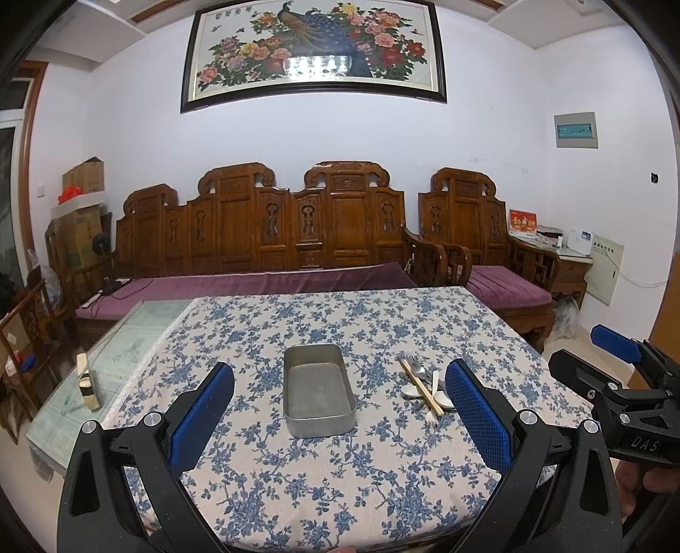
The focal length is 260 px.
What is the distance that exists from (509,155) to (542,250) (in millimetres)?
804

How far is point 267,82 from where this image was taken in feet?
4.065

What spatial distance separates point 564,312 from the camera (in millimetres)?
1359

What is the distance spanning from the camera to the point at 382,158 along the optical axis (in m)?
1.489

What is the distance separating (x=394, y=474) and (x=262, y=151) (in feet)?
5.559

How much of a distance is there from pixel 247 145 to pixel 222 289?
919mm

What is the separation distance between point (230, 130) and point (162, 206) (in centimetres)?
69.6

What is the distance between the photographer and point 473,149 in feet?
4.805

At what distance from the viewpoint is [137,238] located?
4.777ft

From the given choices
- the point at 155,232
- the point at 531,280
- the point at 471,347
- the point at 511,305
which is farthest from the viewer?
the point at 155,232

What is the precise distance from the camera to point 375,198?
60.44 inches

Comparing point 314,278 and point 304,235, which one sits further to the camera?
point 304,235

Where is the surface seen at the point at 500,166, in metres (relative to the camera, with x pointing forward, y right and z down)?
(1.496, 1.183, -0.897)

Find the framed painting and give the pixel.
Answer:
(314,51)

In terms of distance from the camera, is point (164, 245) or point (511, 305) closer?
point (511, 305)

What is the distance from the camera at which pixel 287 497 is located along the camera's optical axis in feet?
0.937

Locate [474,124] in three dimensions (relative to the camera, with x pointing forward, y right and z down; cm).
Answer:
(139.5, 95.8, -116.6)

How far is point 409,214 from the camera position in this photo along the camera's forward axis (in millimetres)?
1620
